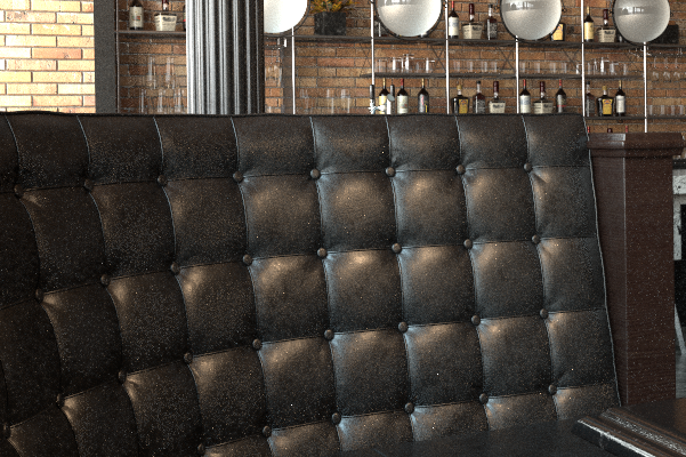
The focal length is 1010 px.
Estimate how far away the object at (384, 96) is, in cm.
723.5
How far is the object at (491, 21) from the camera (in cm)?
756.9
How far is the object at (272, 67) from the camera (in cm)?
697.3
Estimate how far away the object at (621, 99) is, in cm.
805.0
